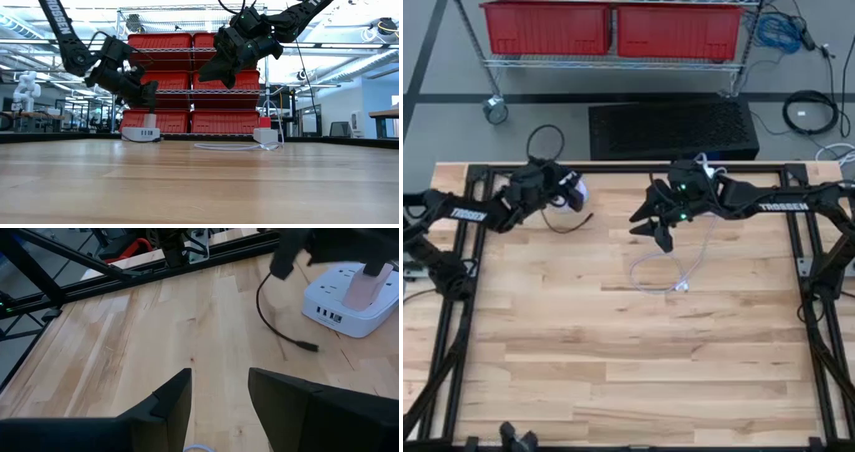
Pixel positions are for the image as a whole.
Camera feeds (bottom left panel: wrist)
Operator: Which direction and how far sideways to align the fingertips with the white power hub at x=344, y=322?
A. left: 0.19 metres
B. right: 0.19 metres
Robot: B
Operator: Along the approach direction, how far is the white power hub at x=344, y=322 past the fingertips?
A. 0.09 metres
B. 0.17 metres
C. 0.05 metres
Robot: B
